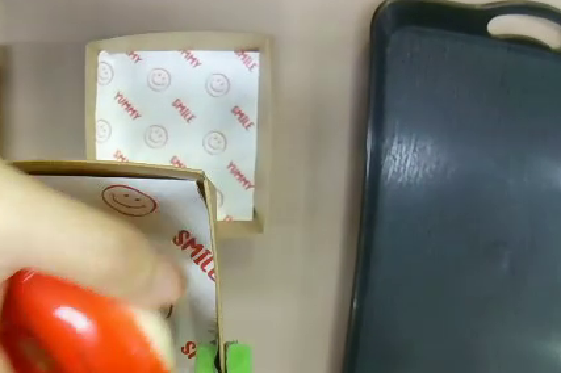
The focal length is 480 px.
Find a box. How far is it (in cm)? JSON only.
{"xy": [179, 141], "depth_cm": 35.8}
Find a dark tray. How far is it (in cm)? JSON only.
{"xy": [497, 230], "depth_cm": 35.2}
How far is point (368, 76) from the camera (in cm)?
33.0
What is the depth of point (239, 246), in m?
0.382
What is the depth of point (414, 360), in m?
0.391
